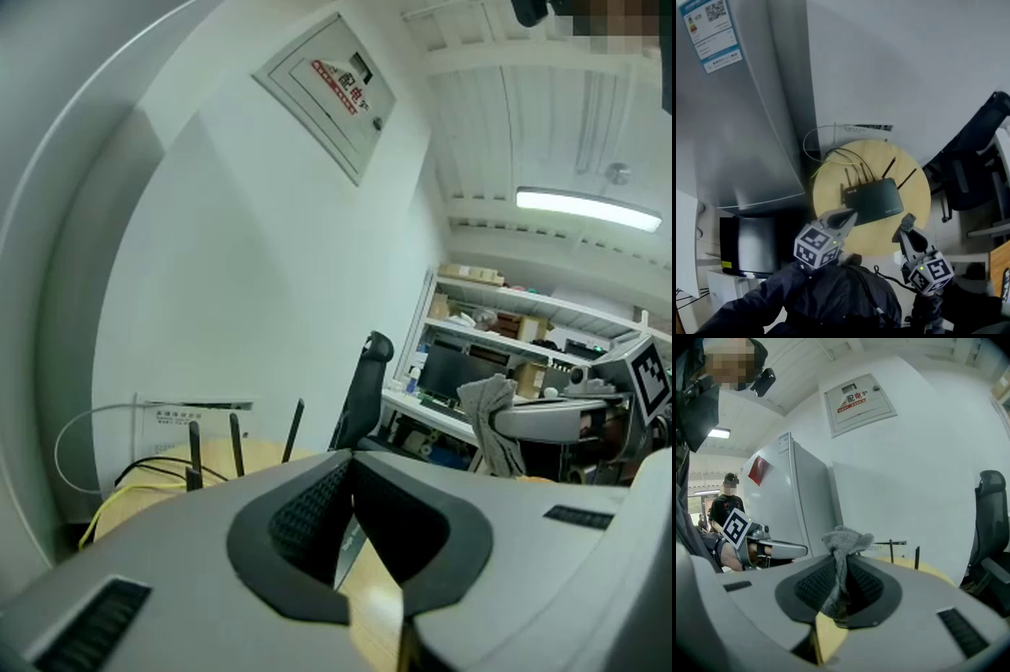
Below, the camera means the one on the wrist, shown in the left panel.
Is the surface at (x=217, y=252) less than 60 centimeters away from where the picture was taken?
Yes.
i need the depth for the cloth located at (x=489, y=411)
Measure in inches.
6.3 inches.
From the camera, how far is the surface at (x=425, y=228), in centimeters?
175.9 centimeters.
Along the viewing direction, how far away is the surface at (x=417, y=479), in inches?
2.7 inches.
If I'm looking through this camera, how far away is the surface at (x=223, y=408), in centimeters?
52.4 centimeters.
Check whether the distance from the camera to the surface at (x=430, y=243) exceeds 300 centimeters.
No.
